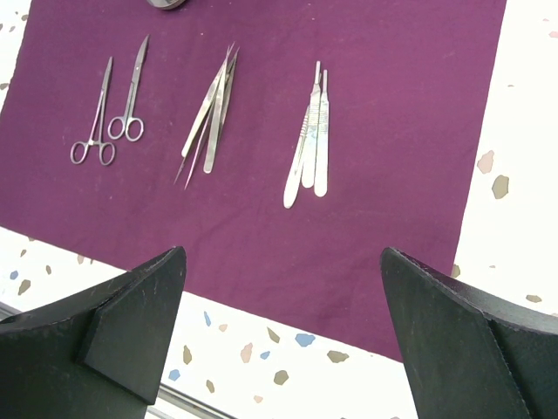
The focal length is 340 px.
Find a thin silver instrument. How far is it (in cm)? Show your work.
Pixel: (320, 183)
Edges: (320, 196), (325, 70)
Apparent size = √((325 − 320)² + (196 − 70)²) = 126 px
Actual size ≈ 12.6 cm
Depth = focal length × actual size / apparent size = 340 × 12.6 / 126 = 34.0 cm
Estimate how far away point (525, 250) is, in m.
0.263
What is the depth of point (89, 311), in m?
0.079
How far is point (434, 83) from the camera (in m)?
0.301
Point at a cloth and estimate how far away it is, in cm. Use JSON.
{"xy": [410, 65], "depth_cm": 31.0}
